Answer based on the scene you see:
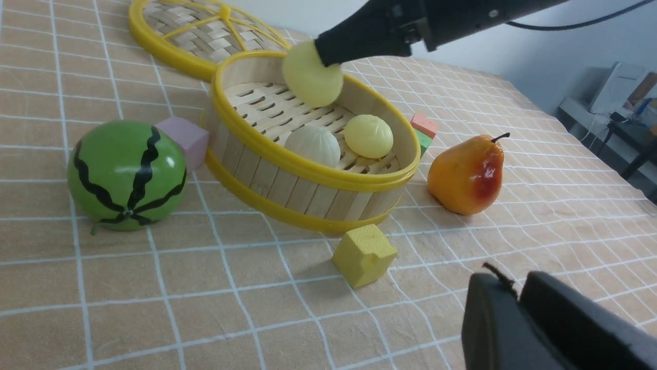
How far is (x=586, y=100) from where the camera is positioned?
140.0 centimetres

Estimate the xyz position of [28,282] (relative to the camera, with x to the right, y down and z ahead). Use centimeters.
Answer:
(-17.9, 5.4, 27.6)

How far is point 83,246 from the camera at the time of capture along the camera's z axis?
311mm

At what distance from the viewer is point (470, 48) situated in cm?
105.6

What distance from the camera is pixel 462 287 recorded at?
437mm

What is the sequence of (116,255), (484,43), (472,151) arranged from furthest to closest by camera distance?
(484,43) → (472,151) → (116,255)

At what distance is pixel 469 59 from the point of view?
1078mm

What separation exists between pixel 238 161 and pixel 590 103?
4.364 feet

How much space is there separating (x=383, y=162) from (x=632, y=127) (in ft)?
3.663

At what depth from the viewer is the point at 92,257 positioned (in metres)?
0.306

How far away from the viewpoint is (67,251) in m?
0.303

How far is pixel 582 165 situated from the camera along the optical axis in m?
0.869

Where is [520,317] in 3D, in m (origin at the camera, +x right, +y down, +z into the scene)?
(0.038, 0.026, 0.094)

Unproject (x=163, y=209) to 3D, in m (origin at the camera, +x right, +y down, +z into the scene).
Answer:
(-0.116, 0.013, 0.321)

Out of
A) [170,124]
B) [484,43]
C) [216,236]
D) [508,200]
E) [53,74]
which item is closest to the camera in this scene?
[216,236]

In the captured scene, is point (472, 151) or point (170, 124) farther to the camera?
point (472, 151)

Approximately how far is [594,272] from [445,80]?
1.681ft

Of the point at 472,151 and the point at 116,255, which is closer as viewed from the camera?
the point at 116,255

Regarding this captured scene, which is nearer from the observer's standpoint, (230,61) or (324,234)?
(324,234)

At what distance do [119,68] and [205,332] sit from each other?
1.077 feet

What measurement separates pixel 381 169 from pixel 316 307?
19.2 cm

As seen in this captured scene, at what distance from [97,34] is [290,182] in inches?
12.51

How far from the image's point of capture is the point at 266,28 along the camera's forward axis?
675mm
